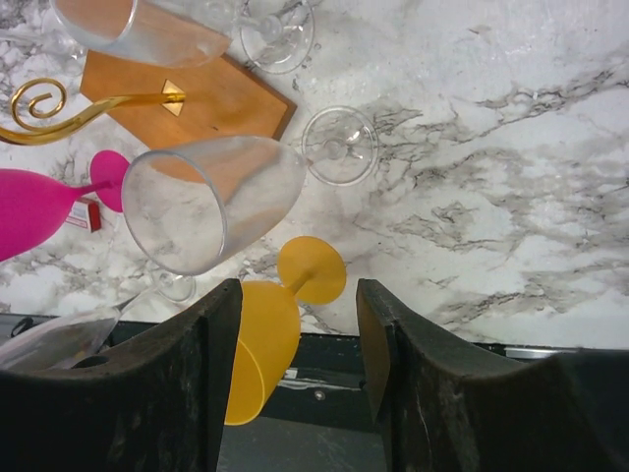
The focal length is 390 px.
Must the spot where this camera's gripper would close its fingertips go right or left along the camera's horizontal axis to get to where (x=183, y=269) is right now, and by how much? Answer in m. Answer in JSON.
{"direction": "left", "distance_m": 0.050}

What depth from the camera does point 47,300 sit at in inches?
23.29

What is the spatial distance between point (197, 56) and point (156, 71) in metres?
0.166

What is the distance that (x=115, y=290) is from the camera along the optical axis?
0.521 meters

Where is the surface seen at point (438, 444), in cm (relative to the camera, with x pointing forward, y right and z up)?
(6.3, 2.0, -3.4)

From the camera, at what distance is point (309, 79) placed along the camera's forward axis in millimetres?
327

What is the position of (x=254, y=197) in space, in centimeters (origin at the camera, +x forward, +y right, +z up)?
(16.6, -2.7, 1.7)

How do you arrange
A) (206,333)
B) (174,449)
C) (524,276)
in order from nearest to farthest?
(174,449)
(206,333)
(524,276)

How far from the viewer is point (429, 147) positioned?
1.014 feet

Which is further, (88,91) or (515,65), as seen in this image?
(88,91)

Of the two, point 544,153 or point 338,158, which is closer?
point 544,153

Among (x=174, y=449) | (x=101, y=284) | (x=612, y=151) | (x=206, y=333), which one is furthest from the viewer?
(x=101, y=284)

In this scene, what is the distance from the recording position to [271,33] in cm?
32.5

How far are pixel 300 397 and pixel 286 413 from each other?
0.121 feet

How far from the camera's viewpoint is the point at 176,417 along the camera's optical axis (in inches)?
3.00

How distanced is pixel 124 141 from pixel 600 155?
1.456 ft

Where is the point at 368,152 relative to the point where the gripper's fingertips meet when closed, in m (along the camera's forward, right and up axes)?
(0.180, 0.051, 0.090)

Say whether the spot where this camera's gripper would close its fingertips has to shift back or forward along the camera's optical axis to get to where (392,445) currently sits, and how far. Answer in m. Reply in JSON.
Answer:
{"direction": "back", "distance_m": 0.061}

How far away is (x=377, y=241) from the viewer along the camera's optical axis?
13.92 inches

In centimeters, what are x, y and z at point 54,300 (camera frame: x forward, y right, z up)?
(58.5, -40.0, -9.6)

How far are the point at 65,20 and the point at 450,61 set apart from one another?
0.795ft

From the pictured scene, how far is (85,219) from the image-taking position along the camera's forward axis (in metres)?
0.472

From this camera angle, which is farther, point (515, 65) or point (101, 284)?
point (101, 284)

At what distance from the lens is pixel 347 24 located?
301 mm

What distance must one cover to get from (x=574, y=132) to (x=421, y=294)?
0.175m

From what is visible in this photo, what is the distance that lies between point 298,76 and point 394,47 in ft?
0.273

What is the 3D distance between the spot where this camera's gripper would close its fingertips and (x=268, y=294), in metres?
0.137
